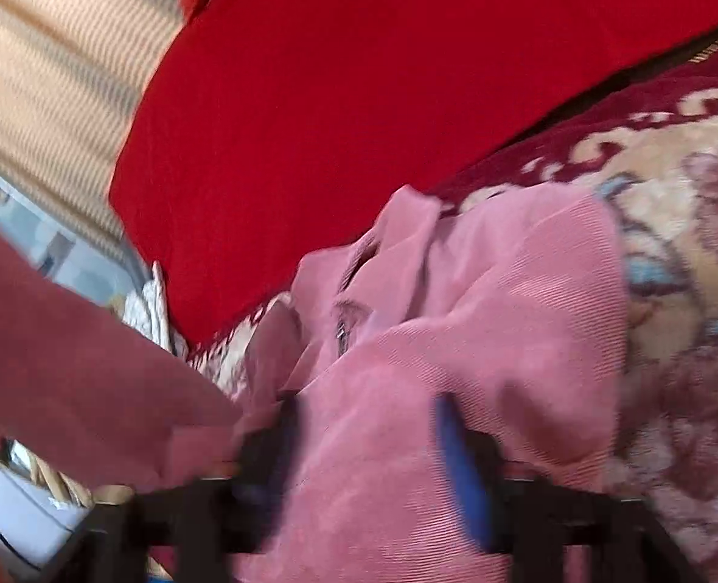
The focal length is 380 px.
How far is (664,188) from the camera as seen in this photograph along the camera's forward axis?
160 mm

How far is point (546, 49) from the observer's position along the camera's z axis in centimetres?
26.3

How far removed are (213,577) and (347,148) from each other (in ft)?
1.489

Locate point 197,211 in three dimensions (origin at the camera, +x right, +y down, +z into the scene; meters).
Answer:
(-0.311, -0.155, 0.663)

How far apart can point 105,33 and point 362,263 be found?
1.004 m

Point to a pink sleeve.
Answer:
[55,347]

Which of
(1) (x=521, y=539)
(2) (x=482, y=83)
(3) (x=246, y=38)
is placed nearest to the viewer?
(1) (x=521, y=539)

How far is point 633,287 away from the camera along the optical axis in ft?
0.504

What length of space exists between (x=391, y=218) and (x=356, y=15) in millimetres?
288

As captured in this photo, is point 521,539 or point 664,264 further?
point 664,264

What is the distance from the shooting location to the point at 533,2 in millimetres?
246

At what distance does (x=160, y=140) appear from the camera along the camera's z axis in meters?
0.658

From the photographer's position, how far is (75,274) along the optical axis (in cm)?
112.6

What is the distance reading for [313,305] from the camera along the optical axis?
1.106ft

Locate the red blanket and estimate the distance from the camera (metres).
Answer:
(389, 55), 0.360 metres

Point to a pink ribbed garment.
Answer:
[450, 310]

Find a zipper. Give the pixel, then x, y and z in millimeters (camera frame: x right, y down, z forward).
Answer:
(344, 335), at (-11, 31, 269)

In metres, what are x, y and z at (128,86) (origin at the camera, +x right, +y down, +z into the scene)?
(-0.639, -0.569, 0.774)

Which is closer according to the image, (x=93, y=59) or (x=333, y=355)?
(x=333, y=355)

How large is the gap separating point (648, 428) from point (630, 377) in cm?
2.7

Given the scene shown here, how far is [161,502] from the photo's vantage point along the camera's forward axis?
6.8 cm
